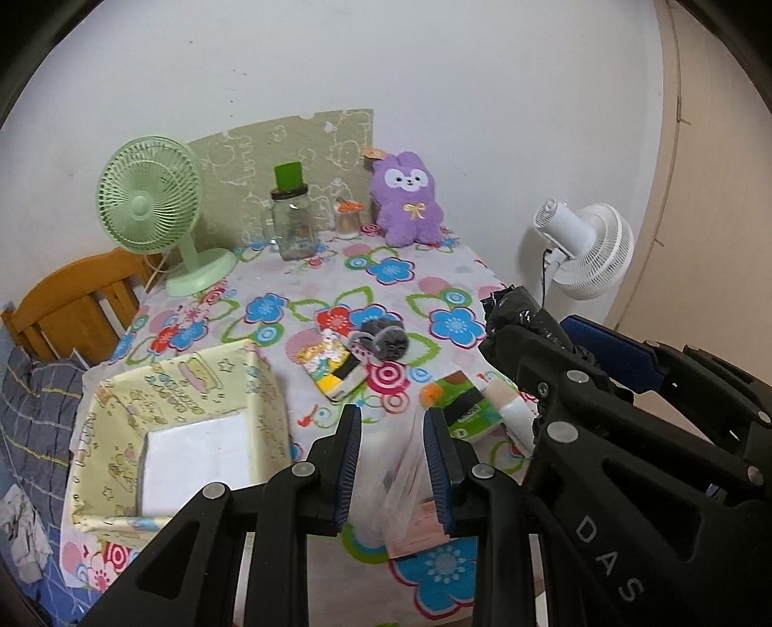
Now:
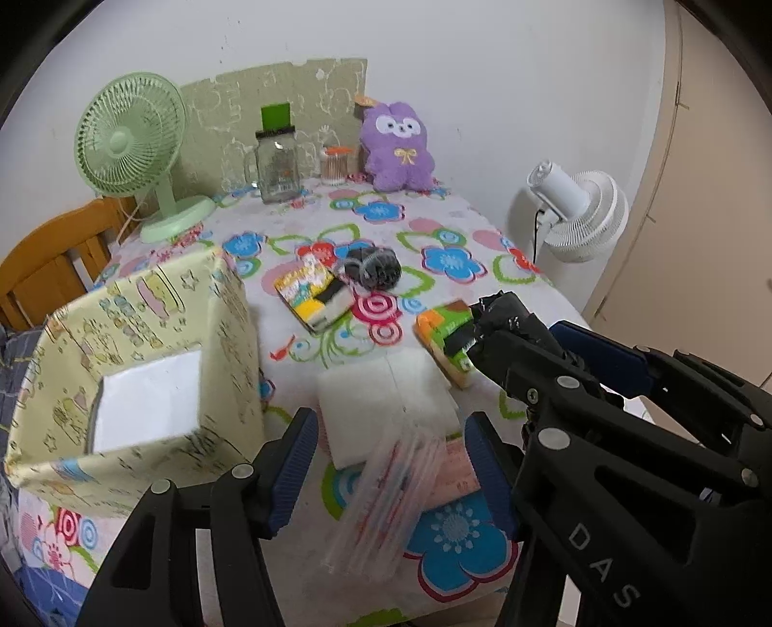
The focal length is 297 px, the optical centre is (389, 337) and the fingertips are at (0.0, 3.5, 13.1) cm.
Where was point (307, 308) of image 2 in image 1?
[327, 383]
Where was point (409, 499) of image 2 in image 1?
[409, 542]
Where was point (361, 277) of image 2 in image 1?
[373, 349]
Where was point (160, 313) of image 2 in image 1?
[201, 389]
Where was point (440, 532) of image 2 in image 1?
[433, 567]
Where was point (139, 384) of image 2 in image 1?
[182, 441]
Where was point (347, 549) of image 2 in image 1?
[358, 578]
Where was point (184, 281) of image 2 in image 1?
[221, 366]
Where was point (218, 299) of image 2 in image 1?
[255, 395]
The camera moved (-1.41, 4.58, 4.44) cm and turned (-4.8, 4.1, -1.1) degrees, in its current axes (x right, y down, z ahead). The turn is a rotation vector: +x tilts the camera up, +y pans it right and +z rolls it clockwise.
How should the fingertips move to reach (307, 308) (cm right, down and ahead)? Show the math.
Same point in image 1: (327, 383)
Lens distortion: small
With the camera's turn undone = (327, 383) rotated by (4.8, -4.1, 1.1) degrees = (304, 357)
Parallax in y = 357 - 308 = 49 px
Pixels from centre = 357 - 337 = 20 px
Depth = (focal length * move down - pixels from centre * move ahead) / parallax = (297 * 4.58 - 20 * 4.44) / 49 = (1360.26 - 88.8) / 49 = 1271.46 / 49 = 25.9 cm
Right of the camera ≈ -7.4 cm
Down from the camera ≈ -2.6 cm
From the fingertips = (right, down, depth) - fingertips = (-7.4, -2.6, 25.9) - (0.0, 3.5, 13.1) = (-7.4, -6.1, 12.8) cm
Between the fingers? no
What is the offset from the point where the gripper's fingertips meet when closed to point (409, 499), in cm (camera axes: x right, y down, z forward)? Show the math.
Same point in image 1: (409, 542)
Lens distortion: significant, but it mostly cancels in the depth
With the camera's turn undone = (409, 542) rotated by (4.8, -4.1, 1.1) degrees = (384, 507)
Parallax in x = 384 - 409 = -25 px
Pixels from centre = 384 - 389 = -5 px
Depth = (focal length * move right - pixels from centre * move ahead) / parallax = (297 * (-1.41) - (-5) * 4.44) / (-25) = (-418.77 - (-22.2)) / (-25) = -396.57 / (-25) = 15.9 cm
Right of the camera ≈ 1.2 cm
Down from the camera ≈ 9.8 cm
From the fingertips = (right, down, depth) - fingertips = (1.2, 9.8, 15.9) - (0.0, 3.5, 13.1) = (1.2, 6.3, 2.8) cm
Between the fingers? no
